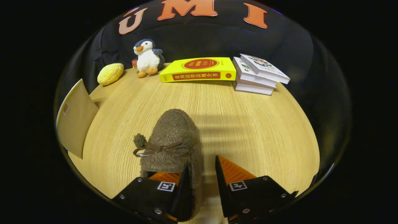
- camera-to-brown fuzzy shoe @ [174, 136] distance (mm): 140
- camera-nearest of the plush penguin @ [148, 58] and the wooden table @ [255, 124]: wooden table
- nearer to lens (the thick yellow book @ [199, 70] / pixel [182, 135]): pixel [182, 135]
